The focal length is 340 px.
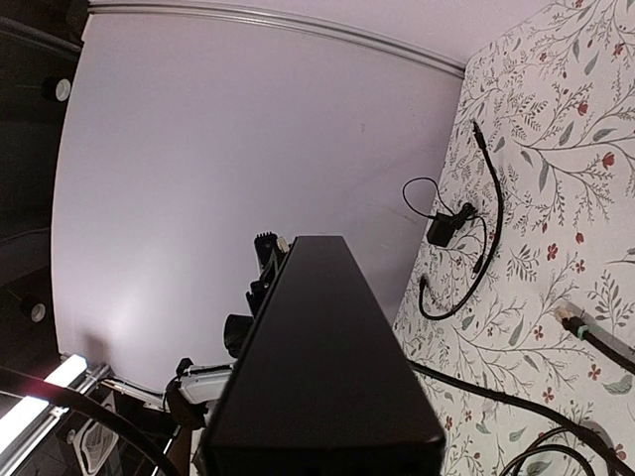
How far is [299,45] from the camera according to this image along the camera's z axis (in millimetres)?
651

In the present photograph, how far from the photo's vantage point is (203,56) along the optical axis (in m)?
0.653

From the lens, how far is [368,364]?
61 mm

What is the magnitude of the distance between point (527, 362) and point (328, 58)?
0.661m

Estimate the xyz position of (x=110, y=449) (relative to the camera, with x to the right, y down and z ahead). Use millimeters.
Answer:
(-2580, 2642, 3060)

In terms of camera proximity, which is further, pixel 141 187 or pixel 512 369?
pixel 141 187

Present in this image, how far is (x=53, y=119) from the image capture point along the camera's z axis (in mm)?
2117

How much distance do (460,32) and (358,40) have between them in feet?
0.713

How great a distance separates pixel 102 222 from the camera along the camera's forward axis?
73.5 cm

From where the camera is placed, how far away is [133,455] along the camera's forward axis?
3.979m

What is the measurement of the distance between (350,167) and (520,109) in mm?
390

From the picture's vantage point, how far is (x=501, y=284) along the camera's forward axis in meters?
0.356

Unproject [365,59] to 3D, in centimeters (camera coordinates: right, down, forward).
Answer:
(10.0, -38.0, 65.8)

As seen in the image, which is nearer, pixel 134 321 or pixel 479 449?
pixel 479 449

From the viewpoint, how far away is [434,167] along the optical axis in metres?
0.708

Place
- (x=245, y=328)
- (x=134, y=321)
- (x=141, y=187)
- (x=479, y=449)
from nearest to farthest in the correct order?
(x=479, y=449), (x=245, y=328), (x=141, y=187), (x=134, y=321)

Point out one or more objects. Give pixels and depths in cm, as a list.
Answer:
- small black adapter [442,229]: 52.8 cm
- switch [325,367]: 6.0 cm

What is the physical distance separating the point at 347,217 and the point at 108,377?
841 mm
